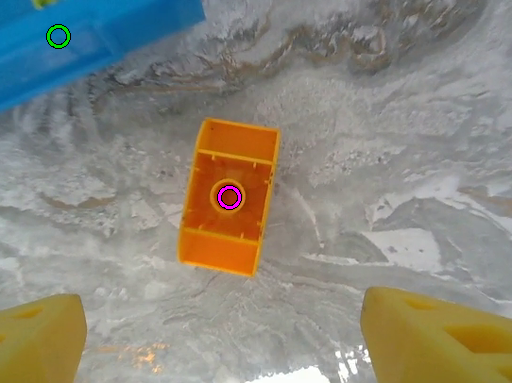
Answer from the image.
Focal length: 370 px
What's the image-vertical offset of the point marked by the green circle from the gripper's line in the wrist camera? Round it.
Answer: Target offset 6 centimeters up.
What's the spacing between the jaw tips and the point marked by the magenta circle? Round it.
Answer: Distance is 6 centimeters.
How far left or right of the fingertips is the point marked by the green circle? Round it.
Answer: Roughly 6 centimeters to the left.
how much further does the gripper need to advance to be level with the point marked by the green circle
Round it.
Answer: The point marked by the green circle: 8 centimeters.
